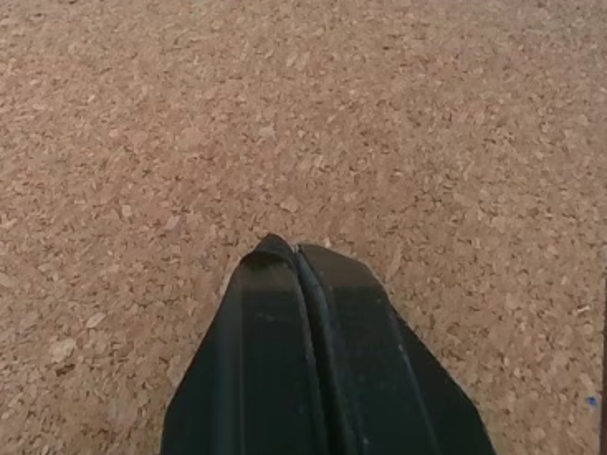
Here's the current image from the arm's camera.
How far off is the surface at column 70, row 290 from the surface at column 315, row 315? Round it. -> 5 cm.
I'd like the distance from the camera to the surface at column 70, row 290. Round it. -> 11 cm.
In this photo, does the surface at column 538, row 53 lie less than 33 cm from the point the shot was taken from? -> Yes.
